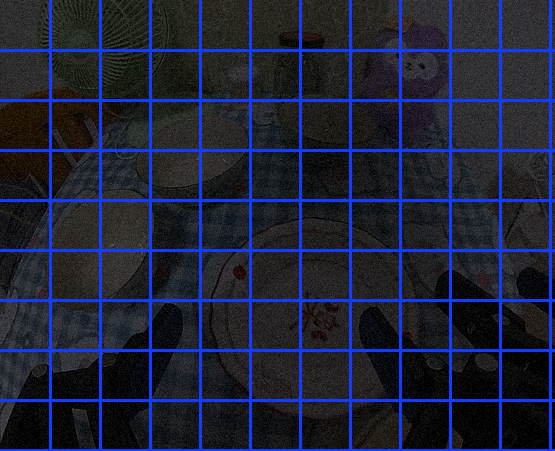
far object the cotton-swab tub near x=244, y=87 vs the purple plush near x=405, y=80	The cotton-swab tub.
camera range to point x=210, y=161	0.304m.
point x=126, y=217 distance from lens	0.224m.
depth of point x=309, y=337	0.209m.
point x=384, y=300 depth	0.218m.
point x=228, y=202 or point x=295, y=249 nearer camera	Point x=295, y=249.
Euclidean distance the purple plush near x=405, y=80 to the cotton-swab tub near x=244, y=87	0.258m.
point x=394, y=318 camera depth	0.201m.
